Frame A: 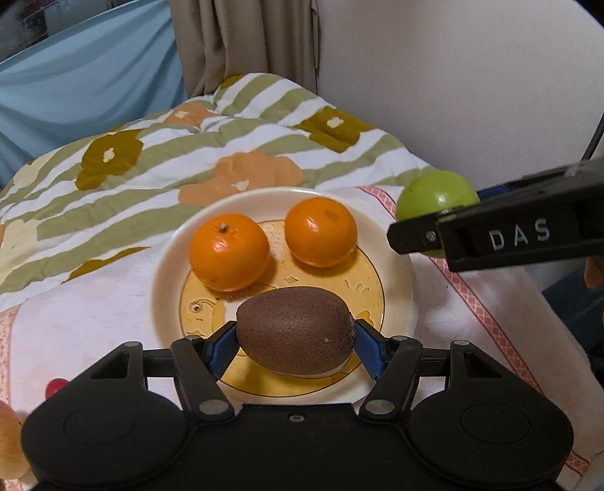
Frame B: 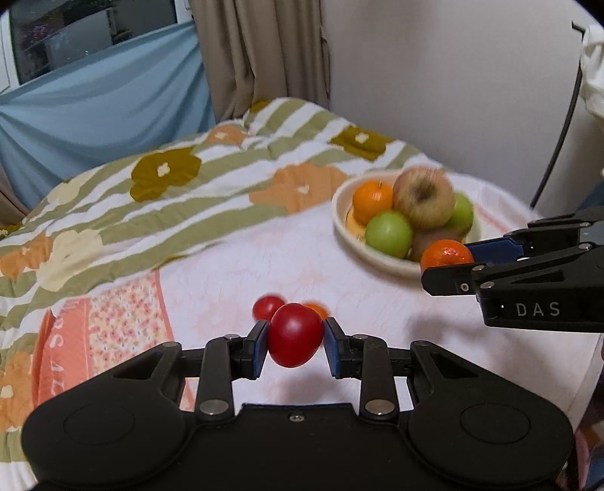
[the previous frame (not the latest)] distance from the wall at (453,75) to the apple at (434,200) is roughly 79.1 cm
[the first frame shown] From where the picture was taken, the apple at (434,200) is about 13.6 cm away.
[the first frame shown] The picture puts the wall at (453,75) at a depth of 59.7 cm.
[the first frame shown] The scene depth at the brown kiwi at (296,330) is 12.8 cm.
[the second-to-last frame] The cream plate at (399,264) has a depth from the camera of 20.5 cm.
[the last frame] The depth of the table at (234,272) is 31.4 cm.
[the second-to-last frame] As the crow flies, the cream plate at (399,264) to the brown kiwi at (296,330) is 11.4 cm.
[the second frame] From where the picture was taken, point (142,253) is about 62.5 cm away.
